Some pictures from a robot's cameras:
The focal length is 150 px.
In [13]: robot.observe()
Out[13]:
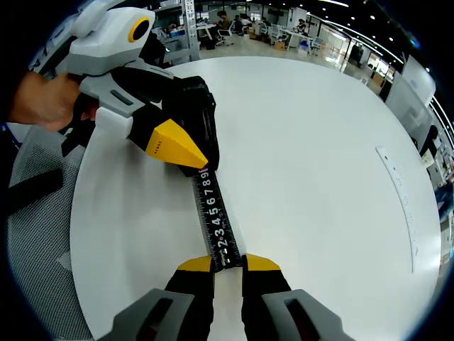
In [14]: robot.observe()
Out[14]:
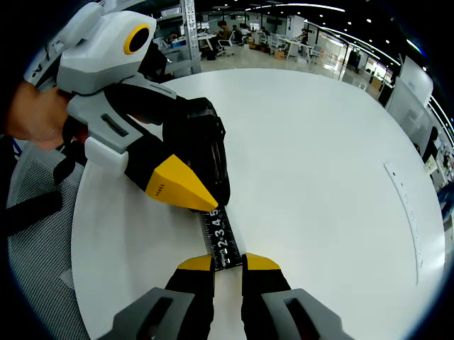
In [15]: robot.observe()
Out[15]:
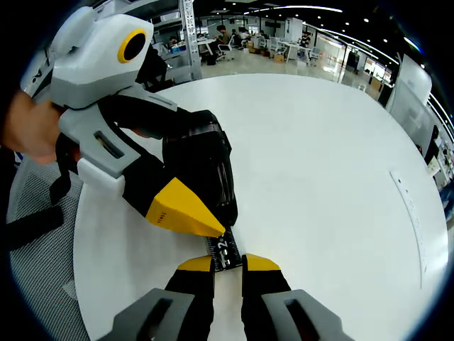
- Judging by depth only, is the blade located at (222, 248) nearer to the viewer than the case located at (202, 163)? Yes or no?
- no
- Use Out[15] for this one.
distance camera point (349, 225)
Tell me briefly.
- Around 0.130 metres.
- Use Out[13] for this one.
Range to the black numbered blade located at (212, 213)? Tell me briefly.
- Roughly 0.122 metres.
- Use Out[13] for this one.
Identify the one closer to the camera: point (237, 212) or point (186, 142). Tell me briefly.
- Should be point (186, 142).
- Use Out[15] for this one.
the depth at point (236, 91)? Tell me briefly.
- 0.293 metres from the camera.
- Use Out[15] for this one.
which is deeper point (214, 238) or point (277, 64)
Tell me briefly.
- Probably point (277, 64).
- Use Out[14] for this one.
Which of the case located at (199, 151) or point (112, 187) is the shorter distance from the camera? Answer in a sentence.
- The case located at (199, 151) is in front.
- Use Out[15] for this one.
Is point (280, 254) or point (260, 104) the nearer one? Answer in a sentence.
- I'd say point (280, 254).
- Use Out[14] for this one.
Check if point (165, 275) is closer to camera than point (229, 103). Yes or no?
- yes
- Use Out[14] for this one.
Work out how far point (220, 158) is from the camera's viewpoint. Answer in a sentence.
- Point (220, 158) sits about 0.114 metres away.
